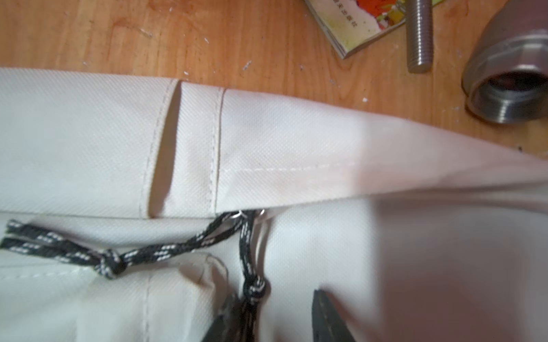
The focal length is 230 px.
1. For my depth test, please say which of the surface at <122, 262> and the surface at <259, 44> is the farther object.
surface at <259, 44>
2. Distance of the surface at <102, 10> from the lens? Use cm. Leave out the unit.
12.5
3. What's the distance from my viewpoint to the surface at <264, 131>? Use cm. Leave out the unit.
9.5
4. the depth at the surface at <214, 115>? Use cm. Leave out the unit.
9.8
